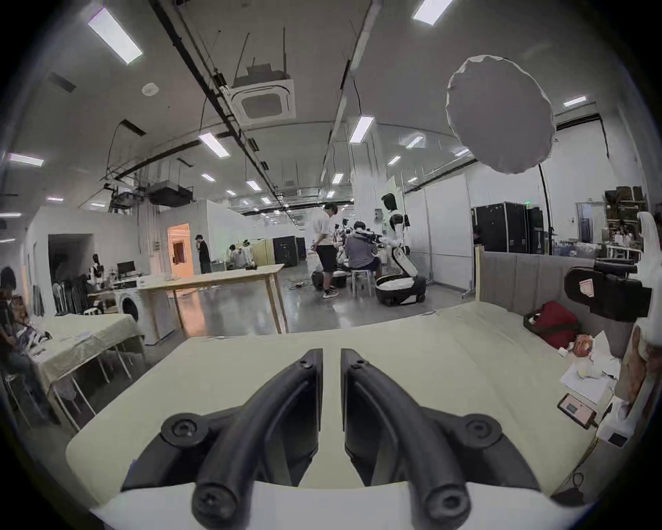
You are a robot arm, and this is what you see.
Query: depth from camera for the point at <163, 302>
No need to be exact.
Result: About 2.0 m.
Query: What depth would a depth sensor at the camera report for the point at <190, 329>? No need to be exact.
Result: About 2.3 m.
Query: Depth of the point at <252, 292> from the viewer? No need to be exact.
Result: About 4.7 m.
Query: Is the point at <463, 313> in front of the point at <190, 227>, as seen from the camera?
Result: Yes.
